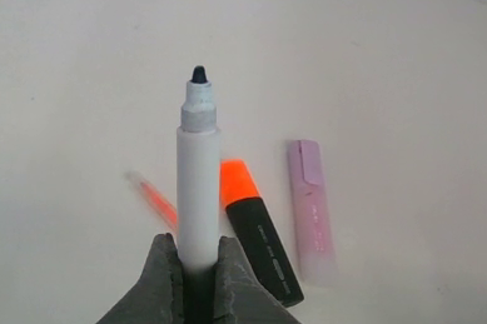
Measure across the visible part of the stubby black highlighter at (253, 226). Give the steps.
Actual size ≈ 10.7 cm
Edges: (224, 161), (288, 305)
Size in pixels = √((288 - 224)² + (305 - 161)²) = 158 px
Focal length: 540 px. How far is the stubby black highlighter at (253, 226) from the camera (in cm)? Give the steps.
Distance = focal length × actual size / size in pixels = 540 × 10.7 / 158 = 36.6 cm
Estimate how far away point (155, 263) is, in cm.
11.7
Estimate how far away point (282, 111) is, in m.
0.444
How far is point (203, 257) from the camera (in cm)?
11.4
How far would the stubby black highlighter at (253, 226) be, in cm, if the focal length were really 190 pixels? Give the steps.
Distance = focal length × actual size / size in pixels = 190 × 10.7 / 158 = 12.9 cm
